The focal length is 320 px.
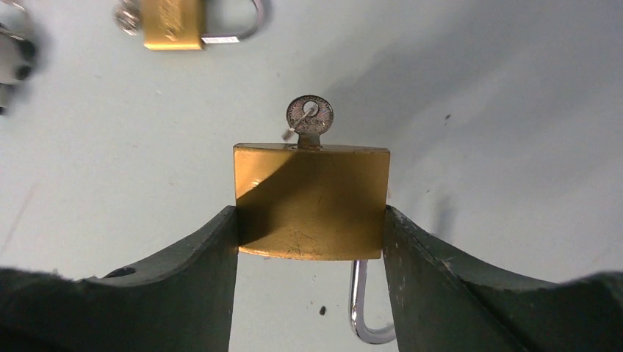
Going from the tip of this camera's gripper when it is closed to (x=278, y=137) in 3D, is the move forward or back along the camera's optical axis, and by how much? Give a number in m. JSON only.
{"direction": "forward", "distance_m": 0.036}

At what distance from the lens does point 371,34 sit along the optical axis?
0.175 metres

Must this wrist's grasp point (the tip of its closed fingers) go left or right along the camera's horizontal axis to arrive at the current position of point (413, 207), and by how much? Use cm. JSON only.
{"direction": "right", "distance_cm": 6.0}

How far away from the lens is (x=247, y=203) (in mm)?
137

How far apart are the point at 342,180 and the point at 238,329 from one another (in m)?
0.136

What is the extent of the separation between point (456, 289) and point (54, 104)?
231 mm

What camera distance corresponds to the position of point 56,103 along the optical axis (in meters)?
0.187

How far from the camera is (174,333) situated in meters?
0.071

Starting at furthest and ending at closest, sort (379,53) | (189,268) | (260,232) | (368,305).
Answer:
(368,305)
(379,53)
(260,232)
(189,268)

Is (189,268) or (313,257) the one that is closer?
(189,268)

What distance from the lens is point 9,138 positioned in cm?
19.1

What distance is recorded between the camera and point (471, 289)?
62 millimetres

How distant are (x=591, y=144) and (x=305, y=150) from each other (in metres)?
0.169

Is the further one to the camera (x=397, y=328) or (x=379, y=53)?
(x=379, y=53)

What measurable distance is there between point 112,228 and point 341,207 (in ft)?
0.503

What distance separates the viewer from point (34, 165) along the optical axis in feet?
0.634

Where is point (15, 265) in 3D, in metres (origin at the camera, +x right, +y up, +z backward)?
(-0.194, -0.057, -0.203)

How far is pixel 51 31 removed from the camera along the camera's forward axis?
0.595 feet

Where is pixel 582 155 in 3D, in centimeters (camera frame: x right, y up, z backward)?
(15.5, 1.3, -18.0)

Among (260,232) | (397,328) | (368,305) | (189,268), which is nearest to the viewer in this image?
(189,268)

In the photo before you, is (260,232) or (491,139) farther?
(491,139)

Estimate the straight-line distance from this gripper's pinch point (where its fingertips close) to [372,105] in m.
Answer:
0.074

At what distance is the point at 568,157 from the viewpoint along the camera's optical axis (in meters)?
0.181

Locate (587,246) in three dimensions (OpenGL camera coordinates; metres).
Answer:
(0.164, -0.042, -0.188)

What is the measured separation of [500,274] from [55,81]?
24.0cm

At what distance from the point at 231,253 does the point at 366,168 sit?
6.3 cm

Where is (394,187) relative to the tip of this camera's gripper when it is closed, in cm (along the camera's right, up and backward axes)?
(4.8, 1.1, -3.7)
